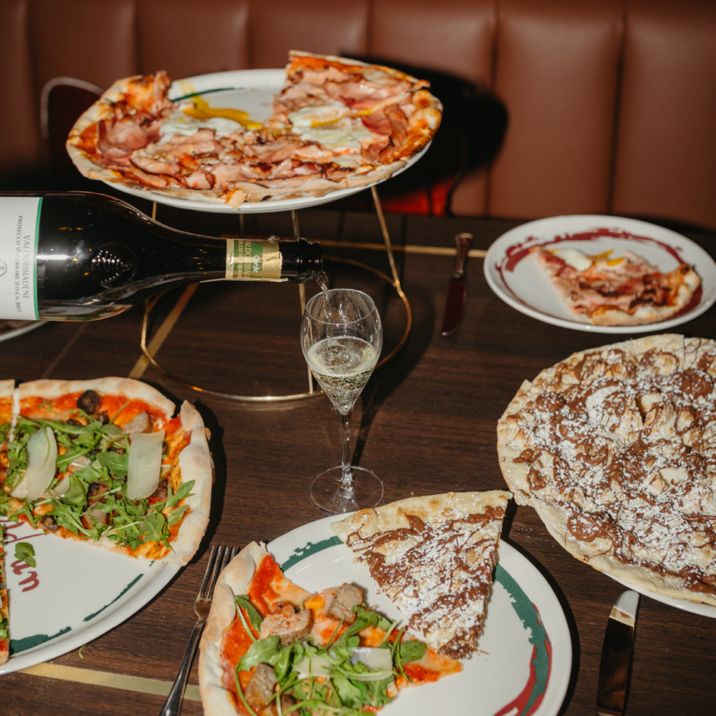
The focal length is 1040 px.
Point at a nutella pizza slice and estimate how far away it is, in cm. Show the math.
Pixel: (434, 561)
Edge pixels: (395, 502), (477, 647)
Span in pixels = √((477 - 395)² + (647 - 502)²) = 167 px
Physical span ≈ 12.2 cm
Depth = focal length · physical span / span in pixels = 1040 · 12.2 / 167 = 76.0 cm
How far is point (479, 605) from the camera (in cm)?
73.7
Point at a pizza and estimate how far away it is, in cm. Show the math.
Pixel: (249, 154)
Edge pixels: (69, 151), (439, 119)
Span in pixels = √((439 - 69)² + (151 - 119)²) = 371 px
Physical span ≈ 35.5 cm
Depth = focal length · physical span / span in pixels = 1040 · 35.5 / 371 = 99.5 cm
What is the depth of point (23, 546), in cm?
79.2
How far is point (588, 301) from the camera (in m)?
1.014
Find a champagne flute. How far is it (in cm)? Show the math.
Pixel: (344, 381)
Edge pixels: (339, 289), (346, 510)
Span in pixels = √((346 - 339)² + (510 - 289)²) = 221 px
Physical span ≈ 17.0 cm
Depth = focal length · physical span / span in pixels = 1040 · 17.0 / 221 = 80.0 cm
